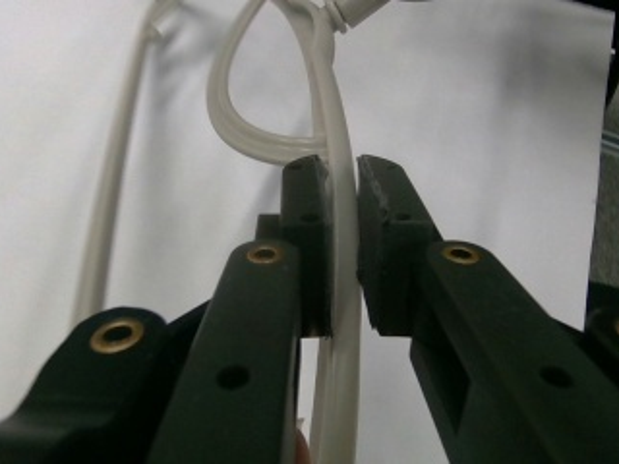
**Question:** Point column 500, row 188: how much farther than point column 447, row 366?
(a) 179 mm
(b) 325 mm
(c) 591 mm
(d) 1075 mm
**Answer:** (a) 179 mm

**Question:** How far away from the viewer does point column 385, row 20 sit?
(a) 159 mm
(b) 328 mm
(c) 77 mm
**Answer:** (b) 328 mm

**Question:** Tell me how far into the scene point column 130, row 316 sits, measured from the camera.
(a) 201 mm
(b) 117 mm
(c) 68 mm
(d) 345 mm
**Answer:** (c) 68 mm

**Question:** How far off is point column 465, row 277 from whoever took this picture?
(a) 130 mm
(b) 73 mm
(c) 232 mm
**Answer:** (b) 73 mm

